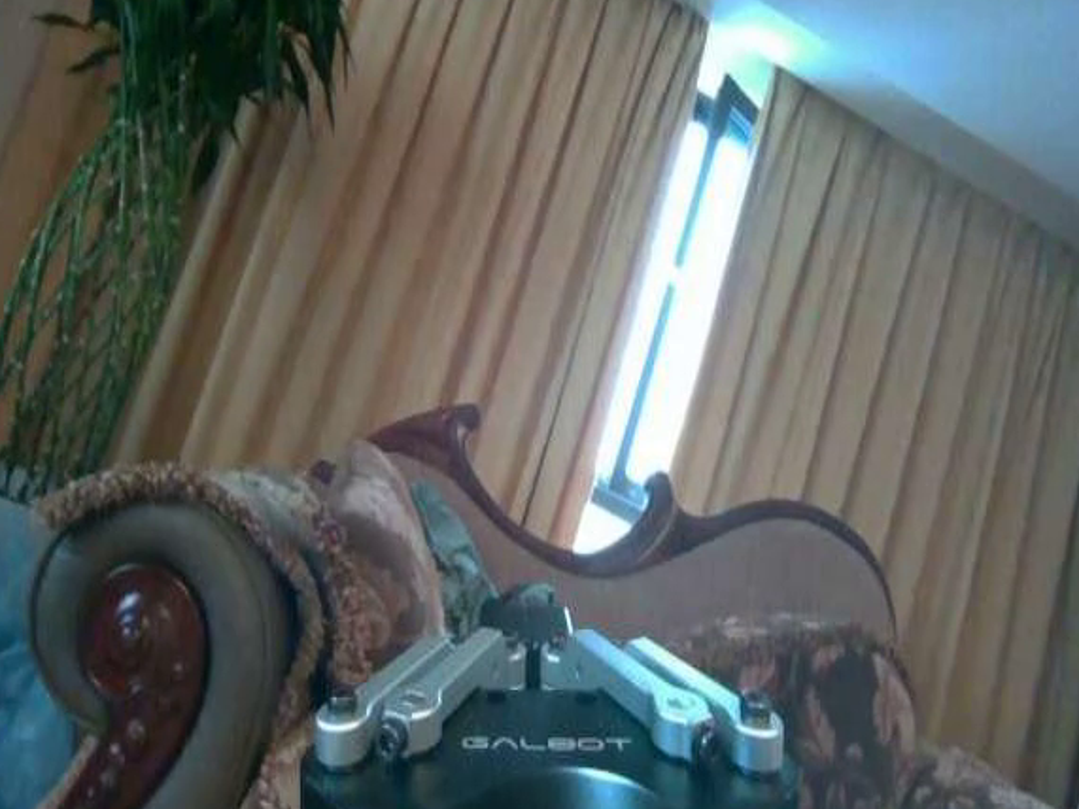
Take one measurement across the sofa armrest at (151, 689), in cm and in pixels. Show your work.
Real size ≈ 26.8 cm
Edges: (42, 674), (274, 707)
Size in the image = √((274 - 42)² + (707 - 674)²) = 234 px
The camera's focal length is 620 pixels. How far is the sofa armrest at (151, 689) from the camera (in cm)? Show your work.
Depth = focal length · real size / size in the image = 620 · 26.8 / 234 = 71.0 cm
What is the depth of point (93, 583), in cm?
72.8
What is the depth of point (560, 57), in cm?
245.6
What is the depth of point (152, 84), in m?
1.549
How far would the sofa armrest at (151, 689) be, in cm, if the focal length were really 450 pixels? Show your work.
Depth = focal length · real size / size in the image = 450 · 26.8 / 234 = 51.5 cm
